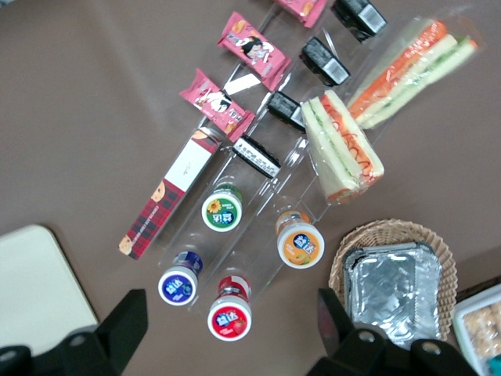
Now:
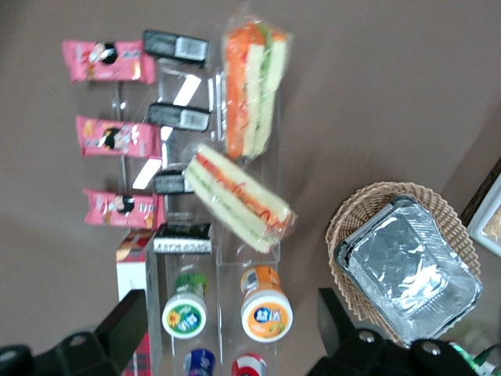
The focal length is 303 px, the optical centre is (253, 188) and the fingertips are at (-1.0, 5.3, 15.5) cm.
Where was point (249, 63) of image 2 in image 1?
[434, 48]
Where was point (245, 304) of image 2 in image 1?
[291, 225]
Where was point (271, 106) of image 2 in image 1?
[412, 95]
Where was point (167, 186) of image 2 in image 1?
[280, 105]
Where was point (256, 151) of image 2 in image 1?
[366, 124]
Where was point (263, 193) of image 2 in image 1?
[369, 149]
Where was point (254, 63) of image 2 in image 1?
[438, 51]
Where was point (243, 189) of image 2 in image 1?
[354, 138]
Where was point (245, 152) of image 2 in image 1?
[359, 119]
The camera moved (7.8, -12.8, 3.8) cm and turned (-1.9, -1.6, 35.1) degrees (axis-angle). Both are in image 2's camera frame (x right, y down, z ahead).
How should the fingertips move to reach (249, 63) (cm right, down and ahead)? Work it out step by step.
Same point in image 1: (434, 48)
Lens distortion: small
With the camera's turn undone = (434, 48) rotated by (1.9, 1.6, -35.1) degrees = (328, -50)
Disparity in y = -50 - 63 = -113 px
Pixels from centre = -50 - 188 = -238 px
Depth = (focal length * move down - pixels from centre * move ahead) / disparity = (303 * (-12.8) - (-238) * 3.8) / (-113) = (-3878.4 - (-904.4)) / (-113) = -2974 / (-113) = 26.3 cm
Right of the camera = (x - centre x) * depth / focal length = (249 - 253) * 26.3 / 303 = -0.3 cm
Down from the camera = (y - centre y) * depth / focal length = (63 - 188) * 26.3 / 303 = -10.8 cm
From the fingertips = (right, down, depth) - fingertips = (-0.3, -10.8, 26.3) - (-1.0, 5.3, 15.5) = (0.7, -16.1, 10.8) cm
Between the fingers? no
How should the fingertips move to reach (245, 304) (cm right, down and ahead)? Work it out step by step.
Same point in image 1: (291, 225)
Lens distortion: small
With the camera's turn undone = (291, 225) rotated by (1.9, 1.6, -35.1) degrees = (310, 184)
Disparity in y = 184 - 304 = -120 px
Pixels from centre = 184 - 188 = -4 px
Depth = (focal length * move down - pixels from centre * move ahead) / disparity = (303 * (-12.8) - (-4) * 3.8) / (-120) = (-3878.4 - (-15.2)) / (-120) = -3863.2 / (-120) = 32.2 cm
Right of the camera = (x - centre x) * depth / focal length = (245 - 253) * 32.2 / 303 = -0.9 cm
Down from the camera = (y - centre y) * depth / focal length = (304 - 188) * 32.2 / 303 = 12.3 cm
From the fingertips = (right, down, depth) - fingertips = (-0.9, 12.3, 32.2) - (-1.0, 5.3, 15.5) = (0.1, 7.0, 16.7) cm
Between the fingers? no
